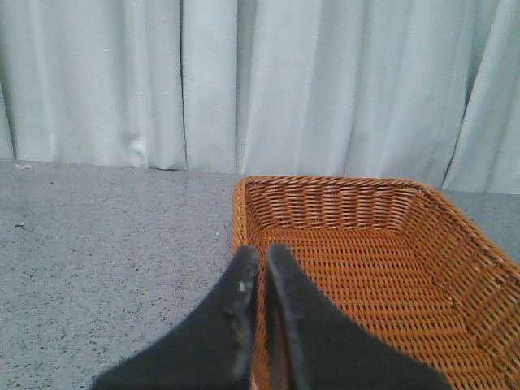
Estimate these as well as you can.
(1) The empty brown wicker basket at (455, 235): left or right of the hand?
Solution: right
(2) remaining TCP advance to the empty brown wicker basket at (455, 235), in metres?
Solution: around 0.262m
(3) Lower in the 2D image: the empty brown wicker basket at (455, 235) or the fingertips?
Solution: the fingertips
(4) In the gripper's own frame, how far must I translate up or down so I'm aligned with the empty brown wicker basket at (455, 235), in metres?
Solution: down 0.125m
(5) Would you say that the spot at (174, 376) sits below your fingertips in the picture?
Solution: yes
